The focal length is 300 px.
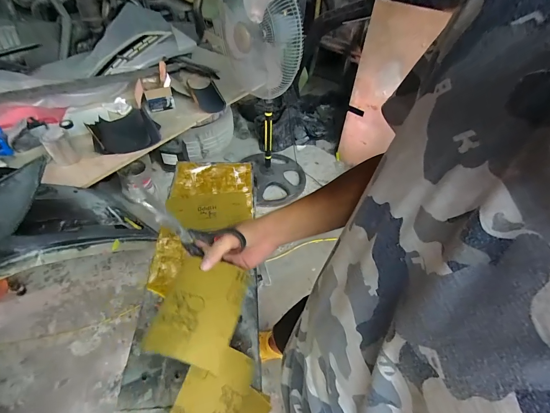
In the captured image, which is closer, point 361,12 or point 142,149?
point 142,149

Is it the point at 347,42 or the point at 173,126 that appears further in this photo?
the point at 347,42

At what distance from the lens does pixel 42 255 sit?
749 millimetres

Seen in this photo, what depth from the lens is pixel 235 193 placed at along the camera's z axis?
864 millimetres

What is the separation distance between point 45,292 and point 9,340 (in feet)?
0.688

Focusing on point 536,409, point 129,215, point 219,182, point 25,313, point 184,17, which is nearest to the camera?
point 536,409

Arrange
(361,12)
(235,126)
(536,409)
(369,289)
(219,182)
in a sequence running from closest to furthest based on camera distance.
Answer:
(536,409) → (369,289) → (219,182) → (361,12) → (235,126)

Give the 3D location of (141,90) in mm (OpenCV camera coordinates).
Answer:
(-664, -579, 1472)

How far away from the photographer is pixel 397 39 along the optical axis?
4.418ft

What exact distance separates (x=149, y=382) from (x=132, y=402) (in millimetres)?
37

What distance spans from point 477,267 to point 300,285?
4.172ft

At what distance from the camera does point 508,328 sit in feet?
0.458

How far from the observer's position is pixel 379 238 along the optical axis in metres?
0.250

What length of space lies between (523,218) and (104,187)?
183.8 centimetres

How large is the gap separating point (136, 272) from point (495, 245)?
151.0 cm

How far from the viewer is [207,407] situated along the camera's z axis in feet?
1.330

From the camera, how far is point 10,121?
1.445 m

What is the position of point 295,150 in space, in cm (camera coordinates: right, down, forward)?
(14.2, -39.1, 206.7)

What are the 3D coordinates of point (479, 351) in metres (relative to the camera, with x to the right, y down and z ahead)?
(0.104, 0.073, 0.149)

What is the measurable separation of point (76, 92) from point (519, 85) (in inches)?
71.21

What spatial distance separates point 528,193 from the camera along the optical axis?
0.489 ft

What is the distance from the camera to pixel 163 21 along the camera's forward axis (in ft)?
7.384
